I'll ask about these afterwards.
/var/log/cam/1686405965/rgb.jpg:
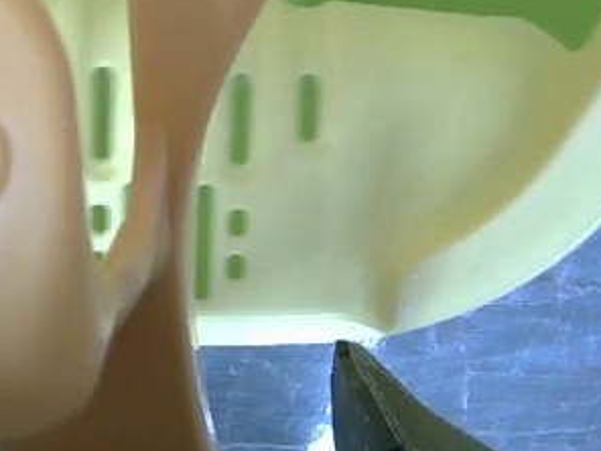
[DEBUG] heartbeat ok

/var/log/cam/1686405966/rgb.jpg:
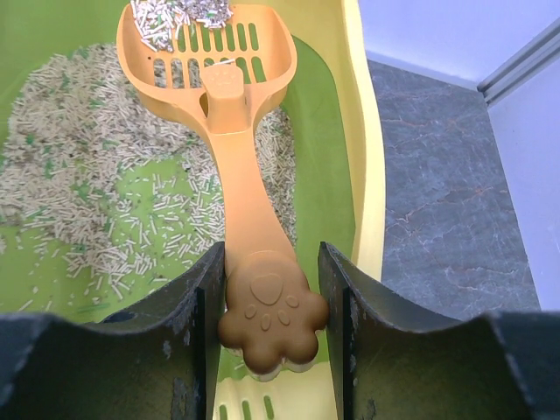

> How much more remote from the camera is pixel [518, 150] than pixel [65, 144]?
7.6 inches
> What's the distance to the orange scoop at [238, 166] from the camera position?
5.9 inches
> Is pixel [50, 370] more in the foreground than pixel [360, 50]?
yes
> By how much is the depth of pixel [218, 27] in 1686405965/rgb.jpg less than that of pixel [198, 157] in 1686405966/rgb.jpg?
8.9 inches
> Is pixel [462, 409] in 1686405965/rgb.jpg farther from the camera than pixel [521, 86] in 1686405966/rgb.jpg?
no
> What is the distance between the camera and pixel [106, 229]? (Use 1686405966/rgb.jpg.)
10.3 inches
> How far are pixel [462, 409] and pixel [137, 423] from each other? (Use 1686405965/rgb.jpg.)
10.7 inches
